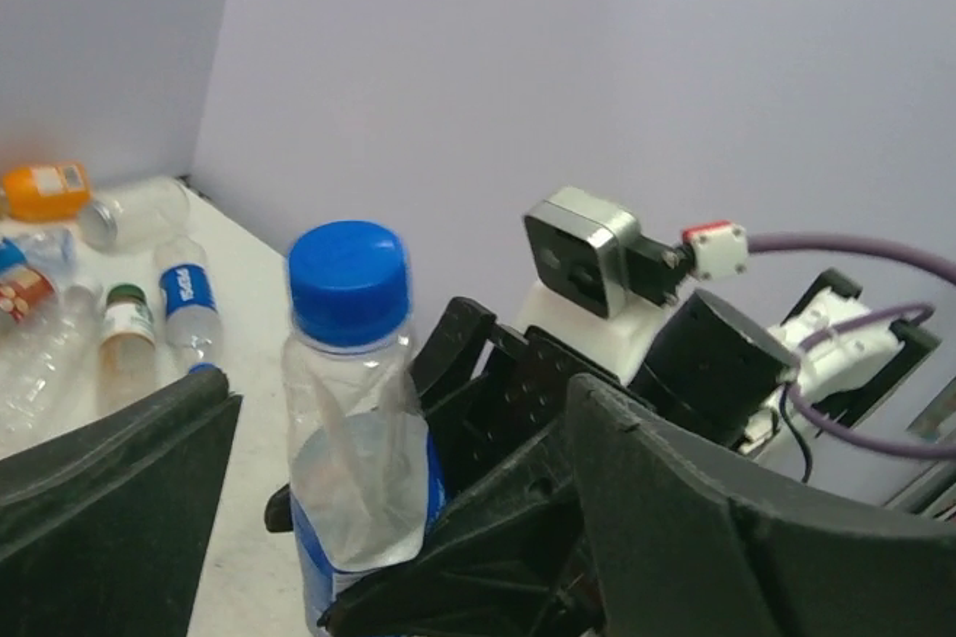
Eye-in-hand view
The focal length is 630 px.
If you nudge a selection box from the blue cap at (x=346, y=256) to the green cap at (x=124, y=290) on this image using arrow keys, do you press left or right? Left
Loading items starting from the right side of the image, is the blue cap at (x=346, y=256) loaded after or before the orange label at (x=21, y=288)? Before
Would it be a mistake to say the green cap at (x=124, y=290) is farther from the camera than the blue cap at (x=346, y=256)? No
